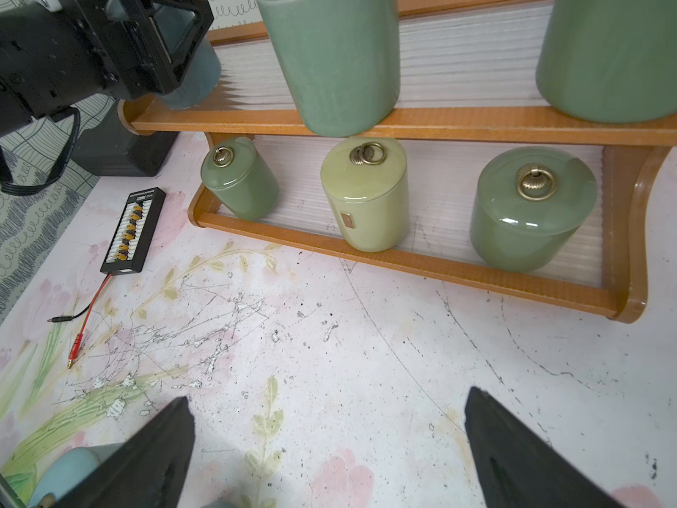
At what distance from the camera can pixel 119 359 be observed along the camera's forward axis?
378 mm

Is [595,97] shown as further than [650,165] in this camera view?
No

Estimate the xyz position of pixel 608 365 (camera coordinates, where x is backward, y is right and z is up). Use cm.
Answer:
(-24.2, 21.8, -8.5)

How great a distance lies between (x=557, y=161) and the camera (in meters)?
0.207

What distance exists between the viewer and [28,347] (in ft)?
1.432

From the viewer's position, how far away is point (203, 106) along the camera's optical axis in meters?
0.280

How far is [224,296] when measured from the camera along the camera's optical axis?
37.2 cm

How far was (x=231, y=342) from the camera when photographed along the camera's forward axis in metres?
0.343

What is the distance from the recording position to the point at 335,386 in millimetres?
291

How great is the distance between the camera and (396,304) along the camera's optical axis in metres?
0.307

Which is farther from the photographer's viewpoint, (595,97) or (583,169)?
(583,169)

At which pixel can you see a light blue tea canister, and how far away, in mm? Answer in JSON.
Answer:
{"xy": [199, 74], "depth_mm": 272}

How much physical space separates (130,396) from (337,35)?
0.431 m

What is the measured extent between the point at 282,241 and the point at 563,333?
0.963 feet

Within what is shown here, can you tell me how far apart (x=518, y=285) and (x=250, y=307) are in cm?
28.8

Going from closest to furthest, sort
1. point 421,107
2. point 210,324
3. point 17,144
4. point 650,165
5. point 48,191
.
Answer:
point 421,107
point 650,165
point 210,324
point 17,144
point 48,191

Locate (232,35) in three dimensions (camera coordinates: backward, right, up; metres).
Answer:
(-0.322, -0.125, 0.238)

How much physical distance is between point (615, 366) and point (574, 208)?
136 millimetres

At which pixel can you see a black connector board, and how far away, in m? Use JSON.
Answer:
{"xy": [133, 231], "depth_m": 0.451}
